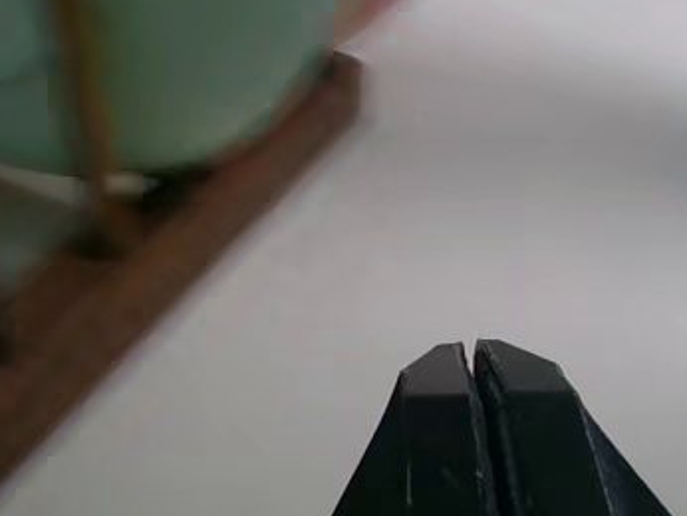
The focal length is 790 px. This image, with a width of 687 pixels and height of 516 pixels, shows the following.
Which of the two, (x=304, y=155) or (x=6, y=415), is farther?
(x=304, y=155)

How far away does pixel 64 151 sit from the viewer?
18.5 centimetres

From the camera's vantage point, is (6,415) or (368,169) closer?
(6,415)

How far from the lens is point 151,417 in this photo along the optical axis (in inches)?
6.83

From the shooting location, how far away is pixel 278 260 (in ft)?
0.712

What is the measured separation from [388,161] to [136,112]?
102 millimetres

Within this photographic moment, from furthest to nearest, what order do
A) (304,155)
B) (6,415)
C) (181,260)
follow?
(304,155) > (181,260) > (6,415)

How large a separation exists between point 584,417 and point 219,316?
0.447 feet

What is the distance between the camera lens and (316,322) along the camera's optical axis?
0.654 feet

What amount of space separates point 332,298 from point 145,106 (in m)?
0.067

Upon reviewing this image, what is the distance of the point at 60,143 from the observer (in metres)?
0.183

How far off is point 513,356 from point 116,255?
0.124 m

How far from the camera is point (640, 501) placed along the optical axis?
0.067 meters

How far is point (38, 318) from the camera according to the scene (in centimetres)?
17.3

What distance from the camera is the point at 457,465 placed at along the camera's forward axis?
68mm

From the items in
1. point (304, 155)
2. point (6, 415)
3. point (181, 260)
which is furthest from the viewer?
point (304, 155)

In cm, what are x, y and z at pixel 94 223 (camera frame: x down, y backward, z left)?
(-0.8, -18.3, 5.6)

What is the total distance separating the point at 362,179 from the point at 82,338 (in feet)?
0.353

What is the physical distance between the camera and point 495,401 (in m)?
0.078

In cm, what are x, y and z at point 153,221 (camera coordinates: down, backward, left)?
(-0.9, -20.0, 4.7)

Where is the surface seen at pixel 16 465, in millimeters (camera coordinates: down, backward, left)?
(42, -161, 66)

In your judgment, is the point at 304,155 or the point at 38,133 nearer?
the point at 38,133
